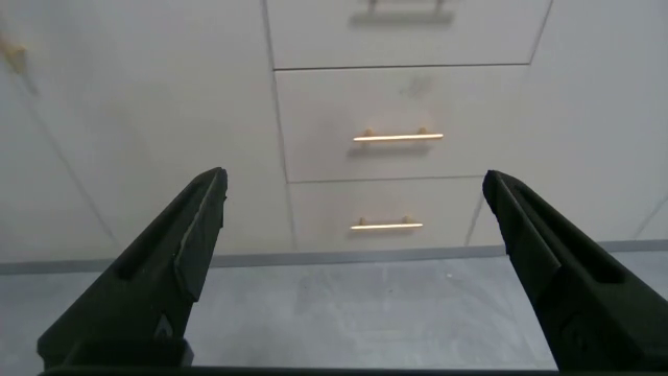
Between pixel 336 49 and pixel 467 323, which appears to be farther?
pixel 467 323

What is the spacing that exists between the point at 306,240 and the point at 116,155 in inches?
16.65

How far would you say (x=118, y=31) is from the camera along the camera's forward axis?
0.485 meters

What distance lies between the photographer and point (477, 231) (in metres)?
0.810

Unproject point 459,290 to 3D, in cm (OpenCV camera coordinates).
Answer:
(30.9, 24.9, 82.6)

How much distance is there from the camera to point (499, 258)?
903 millimetres

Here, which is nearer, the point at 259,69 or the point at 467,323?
the point at 259,69

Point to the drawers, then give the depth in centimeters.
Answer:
[402, 119], 59.8 centimeters

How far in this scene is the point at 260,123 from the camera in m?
0.587

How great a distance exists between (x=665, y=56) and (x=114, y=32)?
85.8 centimetres

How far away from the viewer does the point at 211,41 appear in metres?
0.496

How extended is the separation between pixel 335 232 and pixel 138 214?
43.1 cm

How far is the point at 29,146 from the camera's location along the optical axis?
2.011 ft

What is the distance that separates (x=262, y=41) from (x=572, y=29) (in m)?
0.471

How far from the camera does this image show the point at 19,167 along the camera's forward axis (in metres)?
0.642

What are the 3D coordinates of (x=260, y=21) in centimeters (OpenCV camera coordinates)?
(-10.2, -23.6, 48.0)

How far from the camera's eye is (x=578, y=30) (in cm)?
51.8
